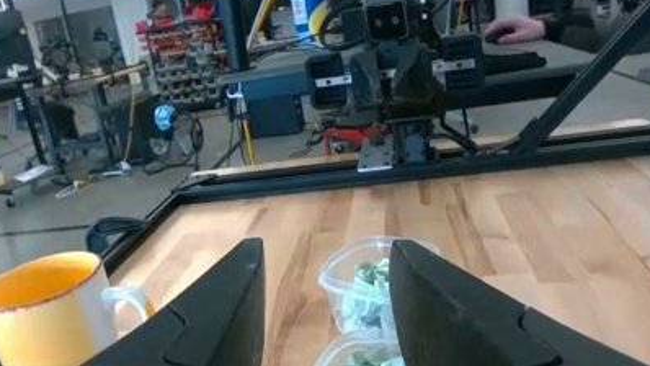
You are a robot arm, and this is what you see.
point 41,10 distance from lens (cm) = 400.6
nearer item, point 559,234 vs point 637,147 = point 559,234
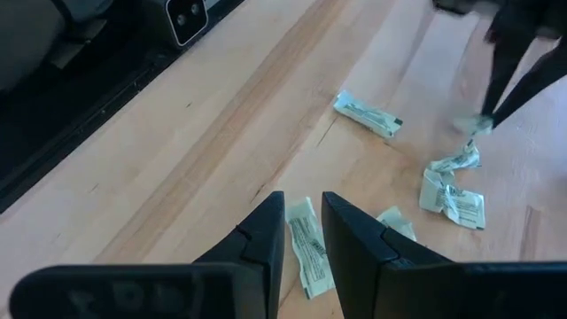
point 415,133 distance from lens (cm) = 25.0
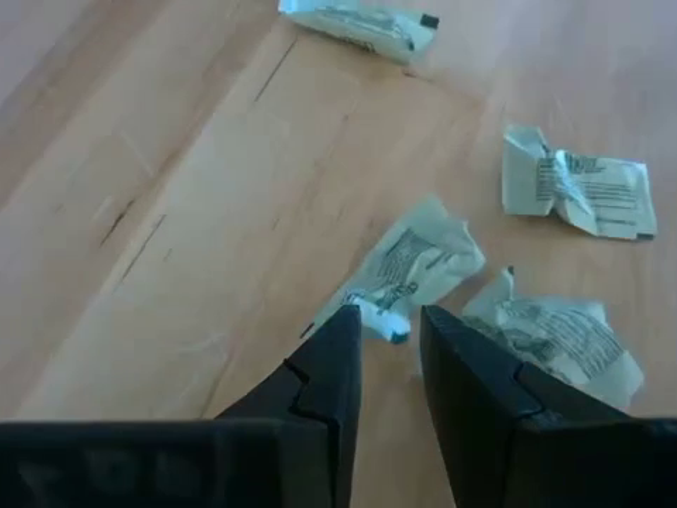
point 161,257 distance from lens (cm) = 14.4
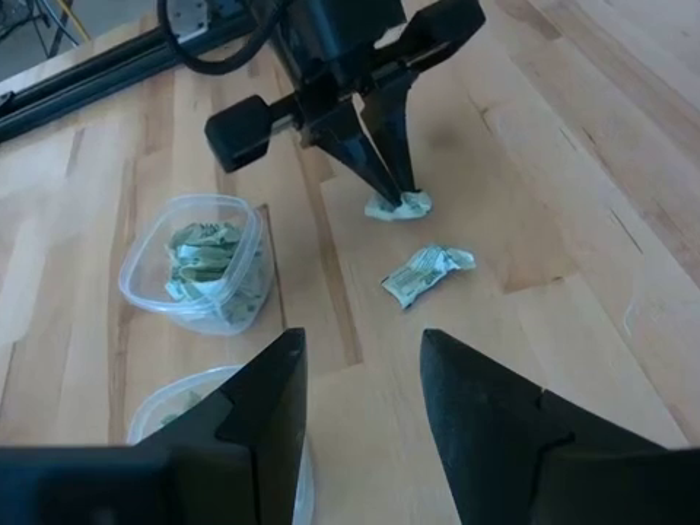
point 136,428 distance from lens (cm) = 22.2
